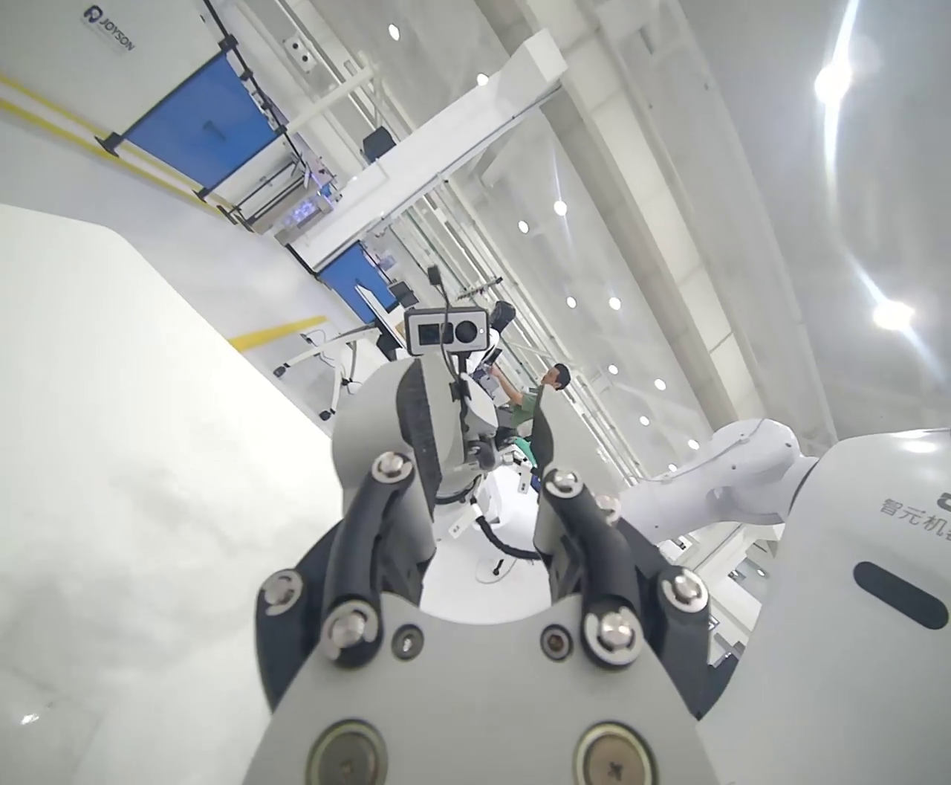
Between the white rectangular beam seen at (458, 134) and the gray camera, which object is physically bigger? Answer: Size-wise, of the gray camera and the white rectangular beam seen at (458, 134), the bigger one is the white rectangular beam.
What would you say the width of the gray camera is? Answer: Edge to edge, the gray camera spans 3.0 centimetres.
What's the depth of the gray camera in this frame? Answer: Seen from the camera, the gray camera lies at a depth of 27.6 centimetres.
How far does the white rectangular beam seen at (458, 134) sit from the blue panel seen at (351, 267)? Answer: The direct distance between the blue panel seen at (351, 267) and the white rectangular beam seen at (458, 134) works out to 221.8 centimetres.
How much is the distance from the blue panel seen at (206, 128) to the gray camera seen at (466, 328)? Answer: Measured in 3D, the distance from the blue panel seen at (206, 128) to the gray camera seen at (466, 328) is 377.0 centimetres.
